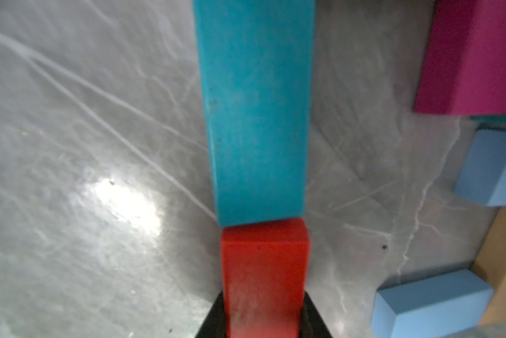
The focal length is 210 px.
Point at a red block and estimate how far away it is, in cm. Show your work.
Position in the image: (264, 270)
Edges: (223, 293), (304, 288)
Apparent span = √((304 - 223)² + (293 - 288)²) = 81 px
Actual span ≈ 2.9 cm
Distance = focal length × actual span / apparent span = 210 × 2.9 / 81 = 7.5 cm
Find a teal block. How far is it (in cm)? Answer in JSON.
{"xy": [255, 111], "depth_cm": 5.6}
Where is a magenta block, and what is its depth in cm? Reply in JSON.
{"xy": [478, 57], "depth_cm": 6.2}
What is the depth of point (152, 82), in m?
0.06
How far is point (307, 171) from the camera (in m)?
0.08
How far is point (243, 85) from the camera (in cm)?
5.3
